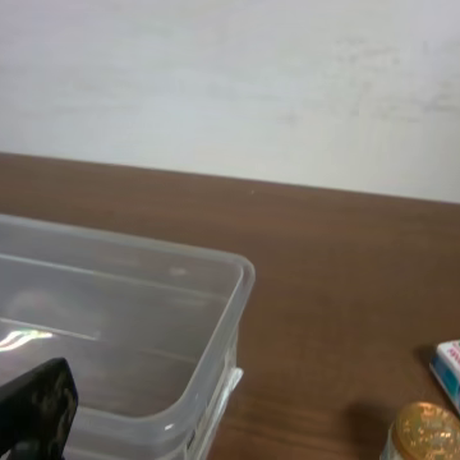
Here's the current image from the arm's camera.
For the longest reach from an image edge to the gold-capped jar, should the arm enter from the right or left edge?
left
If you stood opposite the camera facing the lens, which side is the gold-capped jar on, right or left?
left
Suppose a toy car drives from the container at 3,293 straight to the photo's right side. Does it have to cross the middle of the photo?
yes
